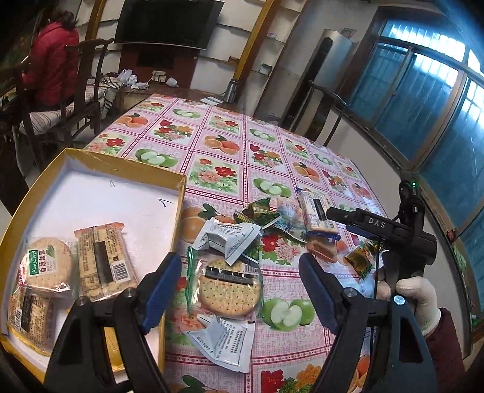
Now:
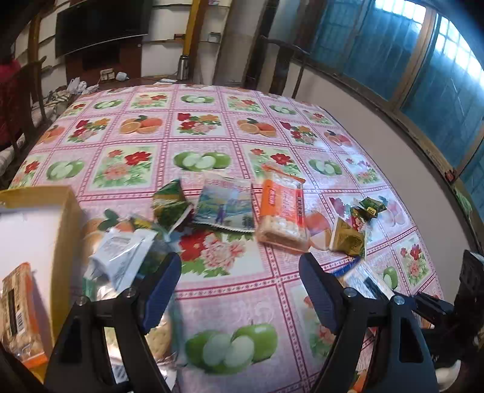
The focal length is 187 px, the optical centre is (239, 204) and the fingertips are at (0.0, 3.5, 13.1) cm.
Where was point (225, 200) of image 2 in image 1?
[291, 218]
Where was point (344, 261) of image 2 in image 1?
[353, 275]
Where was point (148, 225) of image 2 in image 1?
[250, 221]
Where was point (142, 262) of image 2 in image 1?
[245, 244]
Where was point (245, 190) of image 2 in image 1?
[301, 216]
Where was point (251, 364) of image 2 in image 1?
[298, 326]
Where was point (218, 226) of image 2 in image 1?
[288, 233]
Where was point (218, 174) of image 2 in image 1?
[286, 200]
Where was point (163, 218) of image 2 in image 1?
[259, 219]
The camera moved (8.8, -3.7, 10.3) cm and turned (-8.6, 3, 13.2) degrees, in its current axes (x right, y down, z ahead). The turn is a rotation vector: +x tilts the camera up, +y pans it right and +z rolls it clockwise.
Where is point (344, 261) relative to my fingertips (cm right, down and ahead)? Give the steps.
Match in image 1: (353, 275)
Lens distortion: too large to triangulate
Depth by eye ≈ 21.6 cm
Right of the camera ≈ 14.1 cm
Down from the camera ≈ 7.6 cm
From the fingertips = (right, down, depth) - fingertips = (14.1, 7.6, 21.6) - (0.0, 3.5, 13.1) = (14.1, 4.1, 8.5) cm
Would the fingertips close on that exact spot? no
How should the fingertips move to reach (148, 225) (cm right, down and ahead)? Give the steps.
Match in image 1: (250, 221)
Lens distortion: too large to triangulate
Depth by eye ≈ 16.3 cm
Right of the camera ≈ -8.8 cm
Down from the camera ≈ 2.0 cm
From the fingertips = (right, down, depth) - fingertips = (-8.8, 2.0, 16.3) - (0.0, 3.5, 13.1) = (-8.8, -1.5, 3.2) cm
Would the fingertips close on that exact spot? no
